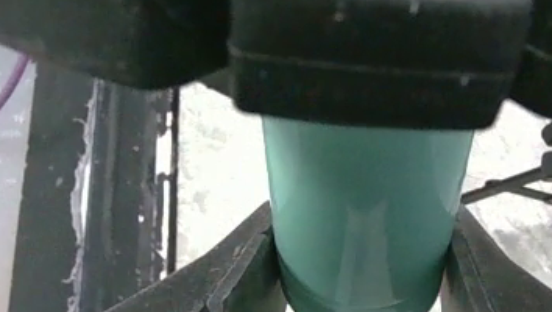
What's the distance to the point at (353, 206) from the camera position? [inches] around 4 in
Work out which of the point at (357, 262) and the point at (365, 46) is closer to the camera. the point at (365, 46)
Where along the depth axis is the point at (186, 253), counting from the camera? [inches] around 18 in
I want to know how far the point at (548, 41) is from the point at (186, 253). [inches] around 17 in
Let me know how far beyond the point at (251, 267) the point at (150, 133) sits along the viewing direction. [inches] around 16 in
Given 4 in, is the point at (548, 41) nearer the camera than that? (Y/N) Y
